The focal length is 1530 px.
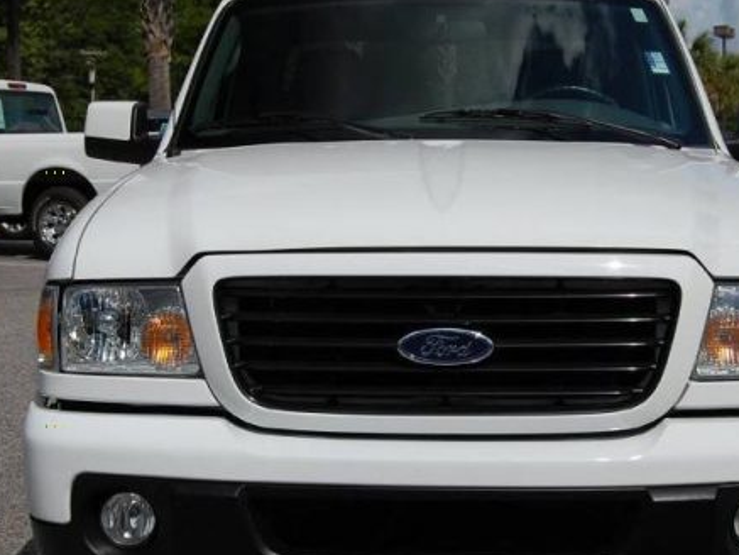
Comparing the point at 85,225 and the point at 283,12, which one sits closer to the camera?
the point at 85,225

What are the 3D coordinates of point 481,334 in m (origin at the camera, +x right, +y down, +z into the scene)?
(0.23, 0.12, 3.17)

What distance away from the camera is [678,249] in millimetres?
3228

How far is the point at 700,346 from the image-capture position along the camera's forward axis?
3.21 m

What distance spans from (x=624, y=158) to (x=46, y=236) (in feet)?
45.4

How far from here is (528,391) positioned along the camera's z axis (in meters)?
3.17

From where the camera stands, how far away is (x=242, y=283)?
324 centimetres

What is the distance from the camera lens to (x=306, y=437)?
3.17 metres

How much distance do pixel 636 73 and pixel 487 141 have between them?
2.69 feet

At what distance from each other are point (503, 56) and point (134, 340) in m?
1.86

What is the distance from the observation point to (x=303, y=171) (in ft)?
12.3

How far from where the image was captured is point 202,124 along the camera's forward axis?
4751 mm

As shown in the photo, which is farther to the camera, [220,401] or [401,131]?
[401,131]

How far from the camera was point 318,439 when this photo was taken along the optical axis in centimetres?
316

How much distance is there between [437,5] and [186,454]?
2.20 meters

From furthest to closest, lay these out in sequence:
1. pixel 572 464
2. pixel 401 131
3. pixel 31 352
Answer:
pixel 31 352
pixel 401 131
pixel 572 464

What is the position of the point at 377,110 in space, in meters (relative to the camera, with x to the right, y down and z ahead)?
(0.03, -0.49, 4.55)

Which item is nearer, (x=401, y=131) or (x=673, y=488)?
(x=673, y=488)

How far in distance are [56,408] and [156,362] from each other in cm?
26

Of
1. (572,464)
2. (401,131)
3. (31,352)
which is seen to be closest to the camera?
(572,464)

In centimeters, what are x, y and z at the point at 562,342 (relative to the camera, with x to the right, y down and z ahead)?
(40, 14, 318)

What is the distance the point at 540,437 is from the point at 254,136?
166cm

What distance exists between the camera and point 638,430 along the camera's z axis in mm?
3162
